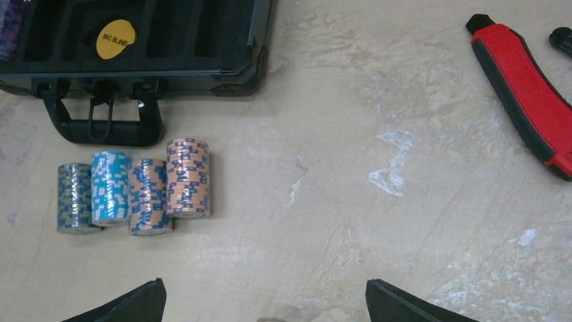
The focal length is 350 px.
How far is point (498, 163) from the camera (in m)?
0.284
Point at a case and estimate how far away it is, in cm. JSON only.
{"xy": [197, 54], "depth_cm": 32.1}
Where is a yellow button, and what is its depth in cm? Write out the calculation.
Position in the image: (115, 38)
Edges: (97, 52), (131, 24)
Apparent span = √((131 − 97)² + (52 − 24)²) = 44 px
Physical span ≈ 4.7 cm
Distance from the camera = focal length × physical span ÷ apparent span = 350 × 4.7 ÷ 44 = 37.4 cm
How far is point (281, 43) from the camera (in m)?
0.357
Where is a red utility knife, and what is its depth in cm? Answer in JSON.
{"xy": [561, 137], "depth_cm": 25.7}
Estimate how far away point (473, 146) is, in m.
0.291
